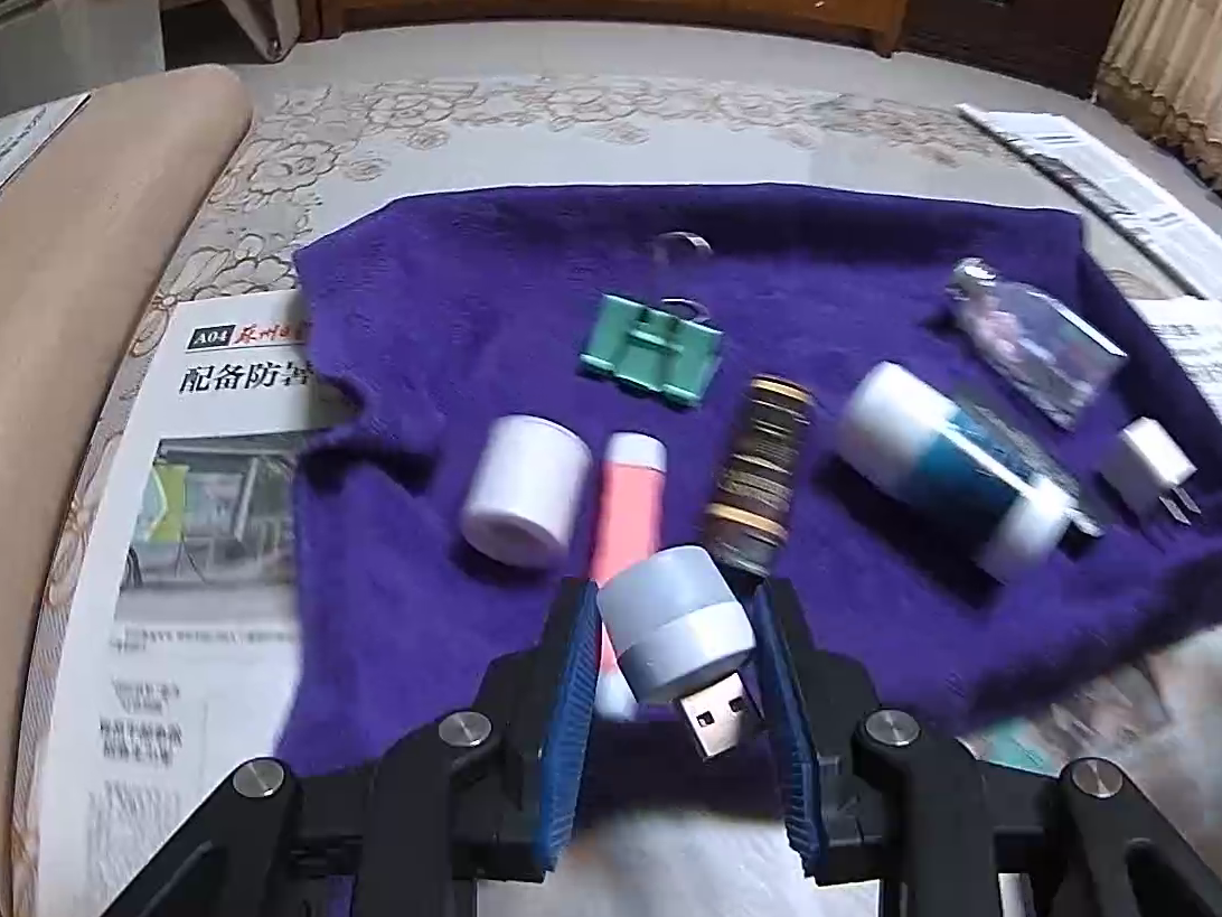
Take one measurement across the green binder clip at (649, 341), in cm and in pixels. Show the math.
Actual size: about 4.5 cm
Edge pixels: (594, 323), (717, 364)
Size in the image = sqrt((717 - 594)^2 + (364 - 323)^2) = 130 px
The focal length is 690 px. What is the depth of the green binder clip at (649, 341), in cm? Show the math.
Distance from the camera = focal length * actual size / size in the image = 690 * 4.5 / 130 = 23.9 cm
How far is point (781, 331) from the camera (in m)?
0.270
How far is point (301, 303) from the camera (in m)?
0.251
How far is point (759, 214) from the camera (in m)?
0.283
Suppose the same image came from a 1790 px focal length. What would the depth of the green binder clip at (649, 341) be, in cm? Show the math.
Distance from the camera = focal length * actual size / size in the image = 1790 * 4.5 / 130 = 62.0 cm
